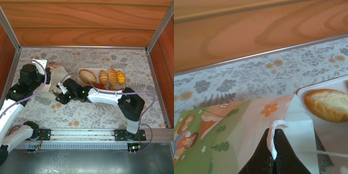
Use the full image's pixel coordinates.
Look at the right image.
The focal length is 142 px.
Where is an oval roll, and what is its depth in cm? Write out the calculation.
Location: (331, 105)
Edge pixels: (330, 121), (331, 89)
Size in pixels = √((331 - 330)² + (121 - 89)²) = 32 px
Physical size ≈ 9.2 cm
Distance from the camera = focal length · physical size / size in pixels = 142 · 9.2 / 32 = 40.8 cm
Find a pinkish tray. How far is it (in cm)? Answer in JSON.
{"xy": [336, 134], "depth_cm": 38.5}
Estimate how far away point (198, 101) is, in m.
0.465
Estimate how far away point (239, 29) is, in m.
0.535
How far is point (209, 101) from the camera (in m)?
0.463
